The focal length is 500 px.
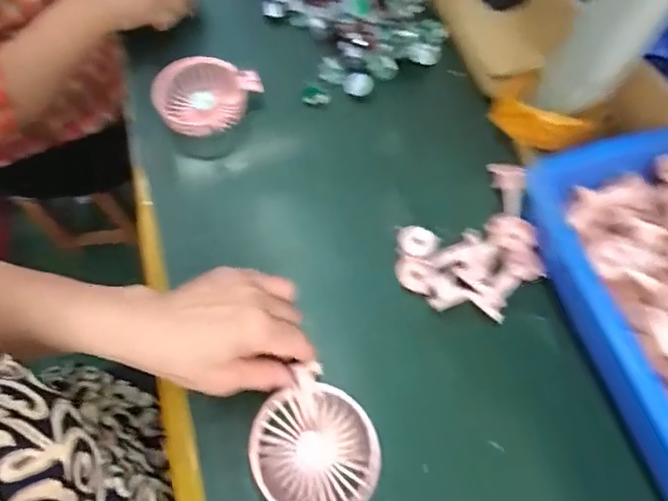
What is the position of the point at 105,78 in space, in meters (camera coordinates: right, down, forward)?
(-0.342, -0.256, 0.702)

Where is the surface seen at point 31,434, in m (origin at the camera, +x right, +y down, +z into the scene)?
(-0.163, 0.098, 0.263)

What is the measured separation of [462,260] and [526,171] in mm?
106

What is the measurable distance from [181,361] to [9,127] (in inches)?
15.21

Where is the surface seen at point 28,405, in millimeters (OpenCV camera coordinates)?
(-177, 88, 281)

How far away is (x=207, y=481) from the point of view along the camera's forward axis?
0.39 meters

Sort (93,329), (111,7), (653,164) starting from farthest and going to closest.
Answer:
(111,7)
(653,164)
(93,329)

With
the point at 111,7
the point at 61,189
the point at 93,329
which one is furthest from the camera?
the point at 61,189

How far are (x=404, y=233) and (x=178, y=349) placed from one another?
0.750 ft

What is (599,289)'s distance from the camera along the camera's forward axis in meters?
0.41

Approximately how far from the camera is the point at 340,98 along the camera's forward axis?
558 mm

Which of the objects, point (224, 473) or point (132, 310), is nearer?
point (132, 310)

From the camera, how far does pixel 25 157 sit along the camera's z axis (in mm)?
711

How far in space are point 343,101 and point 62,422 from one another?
41.6 centimetres

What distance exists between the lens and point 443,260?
0.44 metres

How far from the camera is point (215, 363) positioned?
338 mm

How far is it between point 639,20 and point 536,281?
0.699ft

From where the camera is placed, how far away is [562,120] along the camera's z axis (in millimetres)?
455

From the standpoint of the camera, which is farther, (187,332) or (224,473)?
(224,473)

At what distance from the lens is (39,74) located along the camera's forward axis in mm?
528

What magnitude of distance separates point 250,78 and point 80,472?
39.1cm

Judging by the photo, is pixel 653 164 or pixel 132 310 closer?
pixel 132 310

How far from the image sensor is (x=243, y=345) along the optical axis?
1.109 ft
